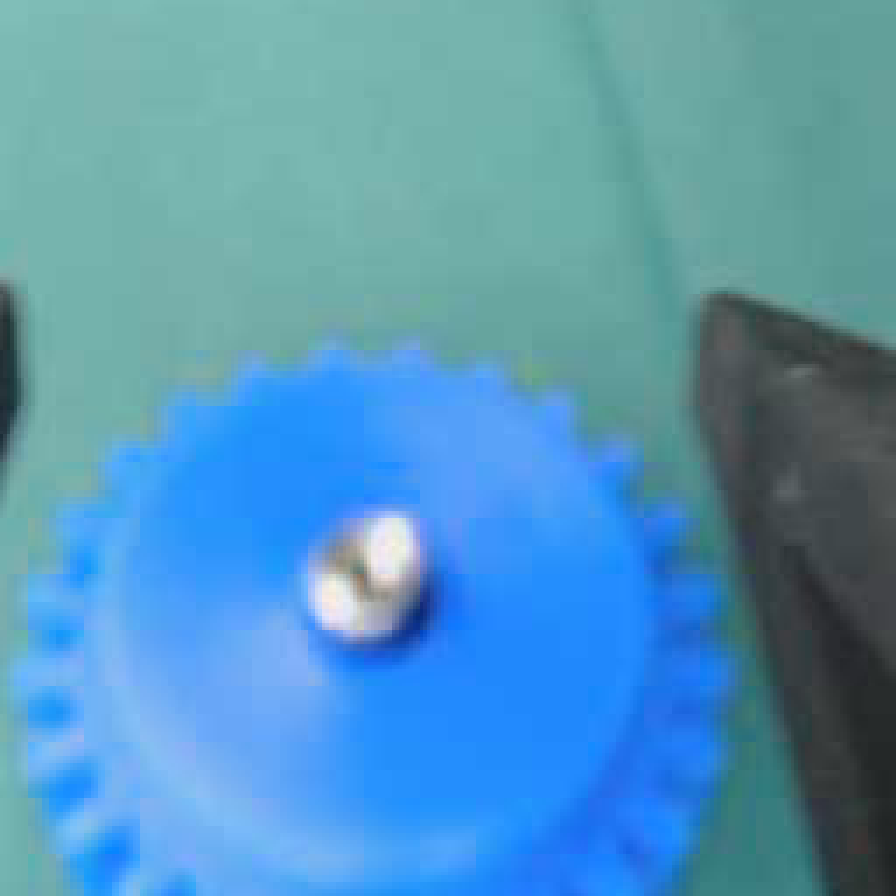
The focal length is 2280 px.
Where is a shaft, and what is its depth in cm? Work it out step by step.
Location: (365, 575)
Edges: (309, 579), (425, 579)
Apparent size = 425 - 309 = 116 px
Real size ~ 1.2 cm
Depth = focal length * real size / apparent size = 2280 * 1.2 / 116 = 23.6 cm
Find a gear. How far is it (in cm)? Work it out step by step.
Location: (365, 799)
Edges: (15, 679), (729, 679)
Apparent size = 729 - 15 = 714 px
Real size ~ 7.9 cm
Depth = focal length * real size / apparent size = 2280 * 7.9 / 714 = 25.2 cm
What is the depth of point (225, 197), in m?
0.321
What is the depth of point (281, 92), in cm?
33.0
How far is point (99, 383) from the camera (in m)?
0.305
